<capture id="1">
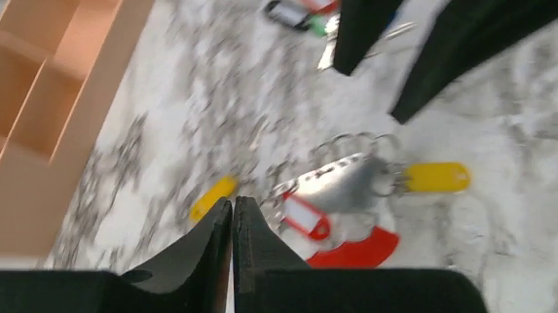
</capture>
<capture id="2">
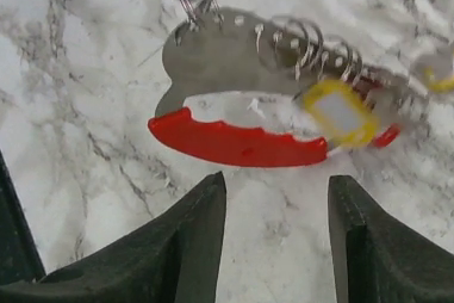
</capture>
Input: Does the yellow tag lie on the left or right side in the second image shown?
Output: right
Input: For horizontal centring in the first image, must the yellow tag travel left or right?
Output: left
